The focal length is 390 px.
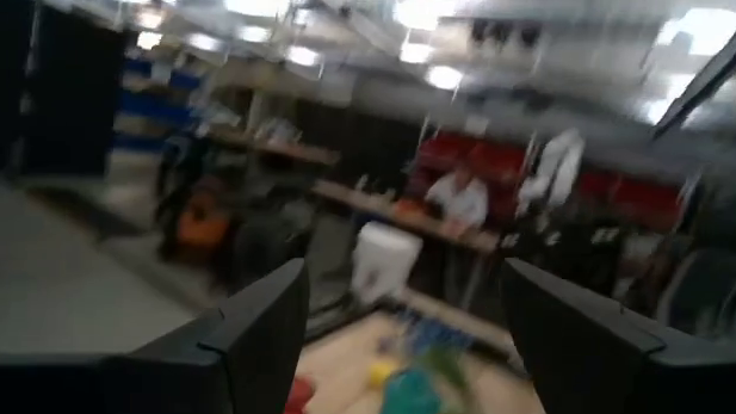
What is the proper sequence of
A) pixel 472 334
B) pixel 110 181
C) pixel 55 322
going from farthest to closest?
pixel 110 181
pixel 55 322
pixel 472 334

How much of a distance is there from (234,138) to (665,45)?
12.090 ft

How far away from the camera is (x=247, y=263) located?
7.956 feet

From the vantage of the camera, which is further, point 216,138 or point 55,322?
point 216,138

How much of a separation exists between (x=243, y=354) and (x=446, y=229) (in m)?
2.88

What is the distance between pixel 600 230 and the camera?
1.814 ft

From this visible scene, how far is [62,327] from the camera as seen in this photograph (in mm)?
1750

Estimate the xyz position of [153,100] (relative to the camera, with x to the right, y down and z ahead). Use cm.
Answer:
(-238.8, -118.2, 431.3)

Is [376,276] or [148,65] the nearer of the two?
[376,276]

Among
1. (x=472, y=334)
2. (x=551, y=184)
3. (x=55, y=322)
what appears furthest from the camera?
(x=551, y=184)

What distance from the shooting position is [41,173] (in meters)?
3.73

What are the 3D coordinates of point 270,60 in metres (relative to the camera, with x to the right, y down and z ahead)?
(-1.100, -1.654, 4.370)

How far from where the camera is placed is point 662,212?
3.30 meters

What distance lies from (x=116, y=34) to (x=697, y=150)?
18.359 ft

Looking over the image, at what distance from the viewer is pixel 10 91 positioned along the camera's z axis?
3.45 m

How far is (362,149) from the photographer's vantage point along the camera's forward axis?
413.6 cm

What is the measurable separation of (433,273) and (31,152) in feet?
12.78

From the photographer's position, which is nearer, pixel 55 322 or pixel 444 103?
pixel 55 322

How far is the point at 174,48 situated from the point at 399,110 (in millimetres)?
2667

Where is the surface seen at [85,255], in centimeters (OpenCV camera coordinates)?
(-181.6, 31.4, 248.1)

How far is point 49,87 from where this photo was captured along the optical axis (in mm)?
3634

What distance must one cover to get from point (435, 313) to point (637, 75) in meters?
3.51

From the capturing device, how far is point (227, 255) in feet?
8.32
